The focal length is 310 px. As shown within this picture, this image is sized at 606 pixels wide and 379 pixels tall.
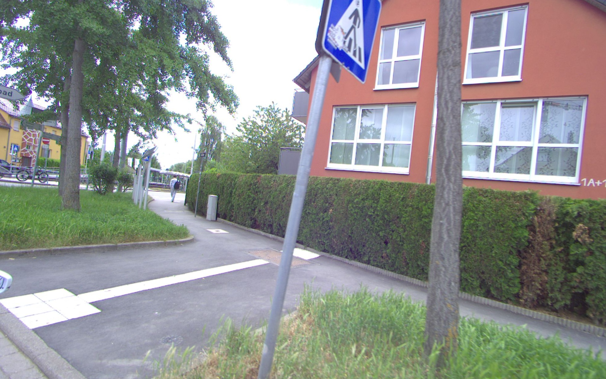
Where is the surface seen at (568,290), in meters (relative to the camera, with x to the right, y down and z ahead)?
(3.99, 1.35, 4.71)

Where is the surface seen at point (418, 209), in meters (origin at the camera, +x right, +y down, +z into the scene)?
(2.16, 0.21, 5.87)

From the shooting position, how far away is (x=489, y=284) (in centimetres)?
528

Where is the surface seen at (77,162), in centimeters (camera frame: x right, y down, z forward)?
(-592, -89, 812)

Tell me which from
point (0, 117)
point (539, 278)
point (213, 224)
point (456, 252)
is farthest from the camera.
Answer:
point (0, 117)

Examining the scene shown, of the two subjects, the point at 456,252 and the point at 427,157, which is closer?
the point at 456,252

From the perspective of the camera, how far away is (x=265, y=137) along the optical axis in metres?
26.0

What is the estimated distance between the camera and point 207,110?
29.6 ft

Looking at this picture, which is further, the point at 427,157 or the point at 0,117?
the point at 0,117

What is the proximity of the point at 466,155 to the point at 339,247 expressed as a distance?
5028 mm

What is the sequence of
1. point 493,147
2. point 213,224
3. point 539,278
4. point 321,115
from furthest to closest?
1. point 213,224
2. point 493,147
3. point 539,278
4. point 321,115

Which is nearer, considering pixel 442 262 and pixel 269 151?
pixel 442 262

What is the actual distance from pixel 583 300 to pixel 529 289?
4.58ft

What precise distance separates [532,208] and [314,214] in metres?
4.42

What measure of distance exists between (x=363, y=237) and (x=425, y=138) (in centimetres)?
490

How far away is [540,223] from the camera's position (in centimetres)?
485

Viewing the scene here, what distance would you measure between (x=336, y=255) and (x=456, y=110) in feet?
17.8

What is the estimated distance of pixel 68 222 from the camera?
562cm

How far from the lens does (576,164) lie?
8.35 metres

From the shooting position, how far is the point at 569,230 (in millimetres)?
4846

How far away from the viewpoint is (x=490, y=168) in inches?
355

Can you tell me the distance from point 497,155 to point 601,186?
7.96 feet

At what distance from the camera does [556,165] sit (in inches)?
337
